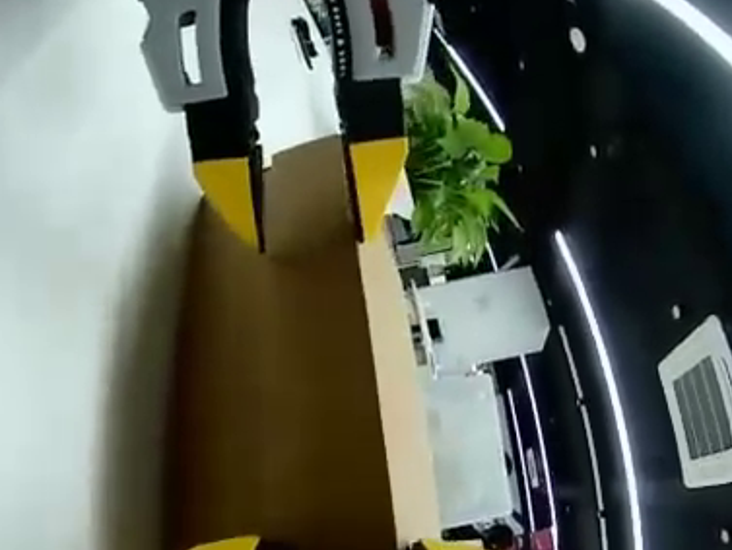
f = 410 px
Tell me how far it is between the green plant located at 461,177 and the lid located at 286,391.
68.7 centimetres
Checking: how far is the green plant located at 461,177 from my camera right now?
74.2 centimetres
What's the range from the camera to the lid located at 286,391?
12.5 centimetres
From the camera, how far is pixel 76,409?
10.9 centimetres
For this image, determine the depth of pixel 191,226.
22.3 centimetres
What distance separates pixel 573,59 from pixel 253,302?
388.6 centimetres
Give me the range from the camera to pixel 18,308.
9.7 centimetres
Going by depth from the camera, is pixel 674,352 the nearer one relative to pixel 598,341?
Yes
